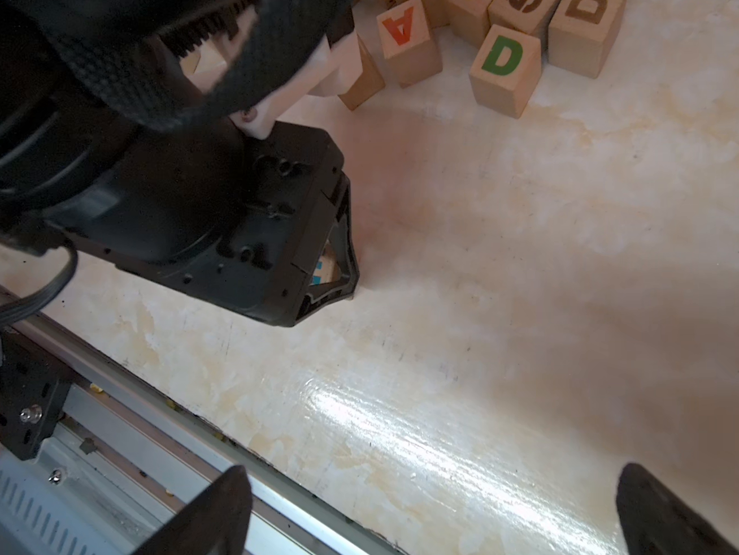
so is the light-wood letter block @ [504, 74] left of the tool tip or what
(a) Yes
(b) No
b
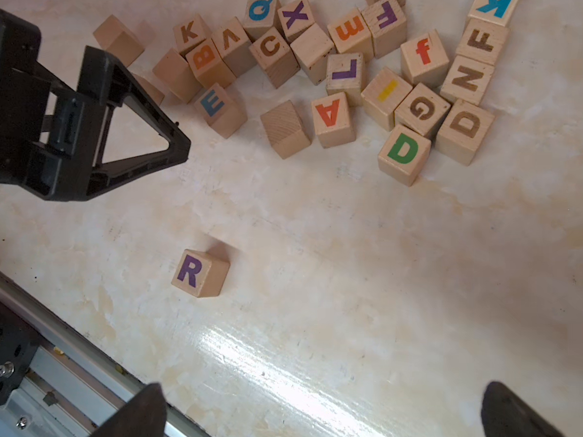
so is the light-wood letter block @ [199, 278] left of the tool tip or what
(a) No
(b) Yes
b
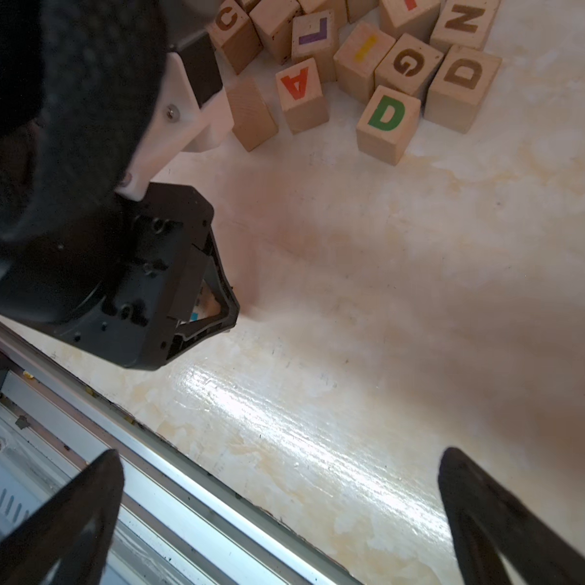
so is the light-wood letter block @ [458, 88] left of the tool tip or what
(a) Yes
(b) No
b
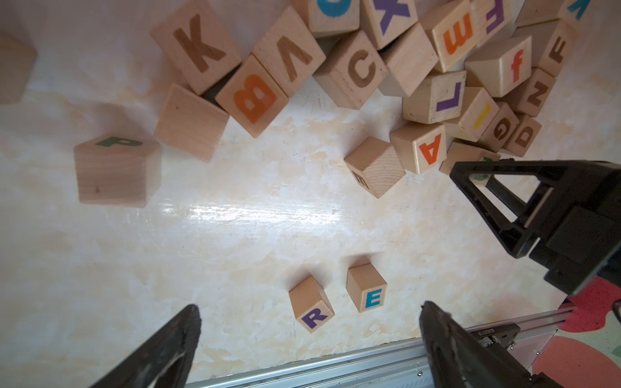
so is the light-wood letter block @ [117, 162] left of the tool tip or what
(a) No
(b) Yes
b
